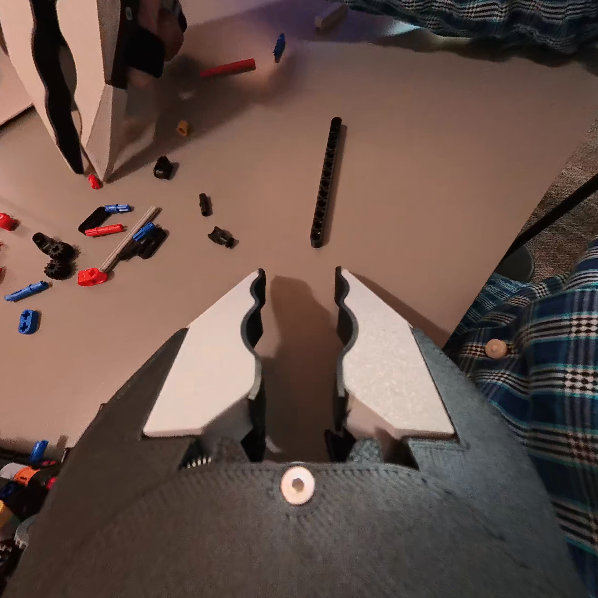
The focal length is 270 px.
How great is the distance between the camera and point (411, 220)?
17.0 cm

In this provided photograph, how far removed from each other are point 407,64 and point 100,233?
10.53 inches

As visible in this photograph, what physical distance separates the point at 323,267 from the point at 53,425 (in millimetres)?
173

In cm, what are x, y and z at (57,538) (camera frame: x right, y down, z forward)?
(-4.2, 4.1, 4.6)

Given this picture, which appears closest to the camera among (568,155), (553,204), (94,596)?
(94,596)

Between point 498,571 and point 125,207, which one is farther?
point 125,207

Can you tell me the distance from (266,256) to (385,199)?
8.7cm

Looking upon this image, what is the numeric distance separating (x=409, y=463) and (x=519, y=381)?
0.306 ft

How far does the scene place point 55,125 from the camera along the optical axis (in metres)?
0.177

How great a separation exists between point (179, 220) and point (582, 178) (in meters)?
1.496

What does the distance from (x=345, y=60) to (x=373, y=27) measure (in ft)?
0.163

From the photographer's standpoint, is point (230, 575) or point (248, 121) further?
point (248, 121)

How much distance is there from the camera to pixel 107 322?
16.3cm

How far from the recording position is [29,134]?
22.7 cm

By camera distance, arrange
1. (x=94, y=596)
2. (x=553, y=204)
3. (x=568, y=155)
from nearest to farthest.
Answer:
(x=94, y=596)
(x=568, y=155)
(x=553, y=204)

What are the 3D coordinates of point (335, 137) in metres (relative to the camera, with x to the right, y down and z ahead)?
(0.025, -0.114, 0.189)

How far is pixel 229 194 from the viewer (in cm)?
18.9

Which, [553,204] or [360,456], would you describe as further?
[553,204]

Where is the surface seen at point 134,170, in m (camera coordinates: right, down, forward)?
(-0.125, -0.098, 0.204)

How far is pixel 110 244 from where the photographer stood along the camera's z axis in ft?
0.597

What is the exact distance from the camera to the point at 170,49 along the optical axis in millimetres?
209

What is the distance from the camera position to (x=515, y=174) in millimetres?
174

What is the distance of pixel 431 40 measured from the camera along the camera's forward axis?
22.4 centimetres
